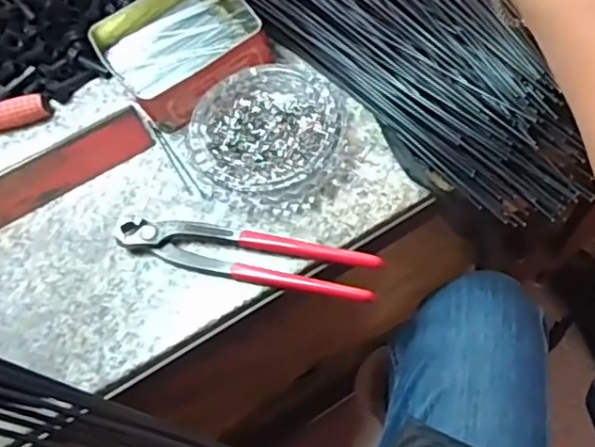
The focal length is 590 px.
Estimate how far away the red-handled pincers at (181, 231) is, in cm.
44.6
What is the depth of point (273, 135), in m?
0.469
